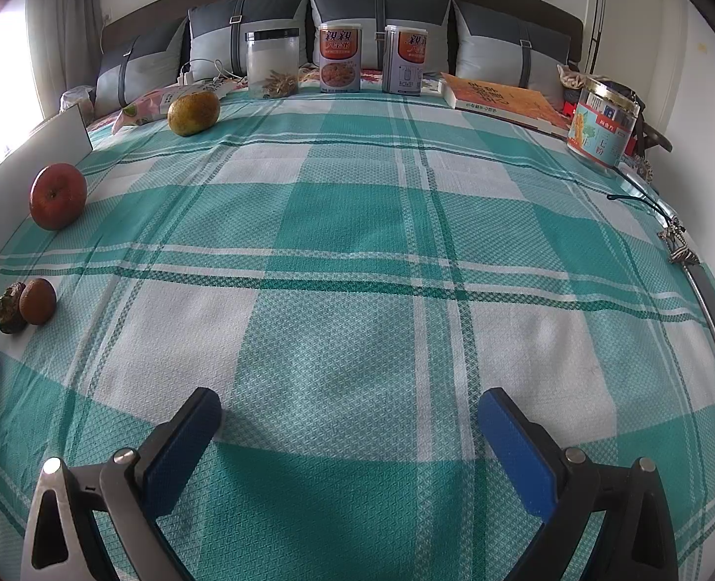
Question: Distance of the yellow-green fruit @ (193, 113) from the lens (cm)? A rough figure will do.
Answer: The yellow-green fruit @ (193, 113) has a depth from the camera of 27 centimetres.

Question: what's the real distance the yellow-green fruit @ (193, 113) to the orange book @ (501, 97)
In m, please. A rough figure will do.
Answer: Going straight from the yellow-green fruit @ (193, 113) to the orange book @ (501, 97) covers 0.45 metres.

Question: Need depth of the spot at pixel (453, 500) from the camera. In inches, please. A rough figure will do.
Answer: The spot at pixel (453, 500) lies at roughly 3 inches from the camera.

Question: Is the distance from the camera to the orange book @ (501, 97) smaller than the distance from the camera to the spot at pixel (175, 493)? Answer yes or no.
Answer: no

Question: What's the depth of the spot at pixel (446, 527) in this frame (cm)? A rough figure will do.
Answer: From the lens, the spot at pixel (446, 527) is about 8 centimetres away.

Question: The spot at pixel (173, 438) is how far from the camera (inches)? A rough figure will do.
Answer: The camera sees the spot at pixel (173, 438) at a depth of 3 inches.

